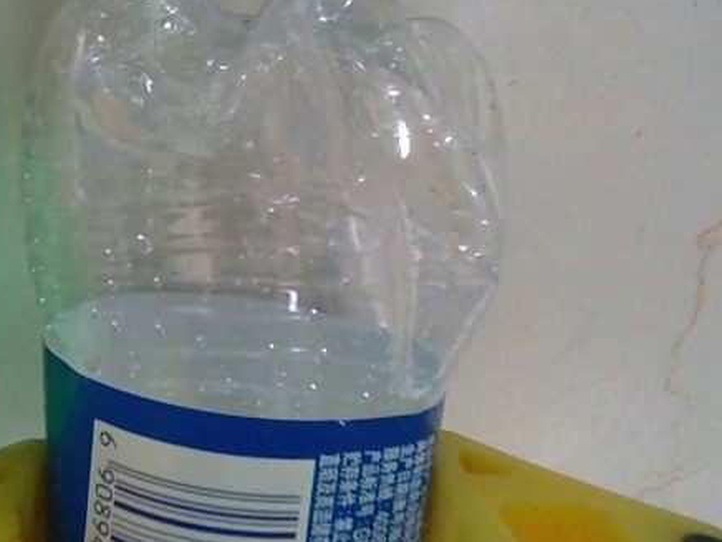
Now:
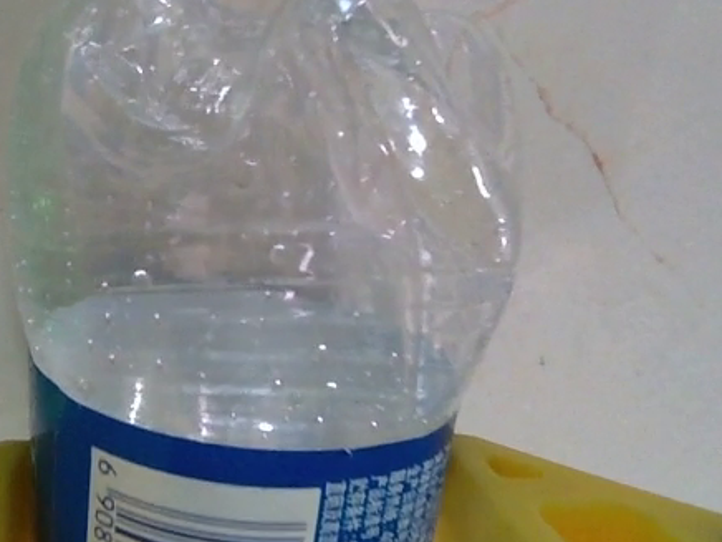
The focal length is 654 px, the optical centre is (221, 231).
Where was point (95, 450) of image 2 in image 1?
moved
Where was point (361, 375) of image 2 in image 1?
moved
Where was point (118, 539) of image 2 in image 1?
moved
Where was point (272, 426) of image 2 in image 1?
moved
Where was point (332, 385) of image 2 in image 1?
moved
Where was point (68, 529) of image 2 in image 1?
on the gripper
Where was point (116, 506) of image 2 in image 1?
moved
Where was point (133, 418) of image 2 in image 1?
moved
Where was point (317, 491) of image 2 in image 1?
moved
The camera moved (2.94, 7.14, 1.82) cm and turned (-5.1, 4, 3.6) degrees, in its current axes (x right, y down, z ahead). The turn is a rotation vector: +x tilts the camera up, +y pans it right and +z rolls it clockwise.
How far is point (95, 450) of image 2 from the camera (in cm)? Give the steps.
In image 1: it moved, so can't triangulate
Depth ≈ 7.3 cm
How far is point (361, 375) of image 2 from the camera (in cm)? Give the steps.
In image 1: it moved, so can't triangulate
Depth ≈ 7.5 cm
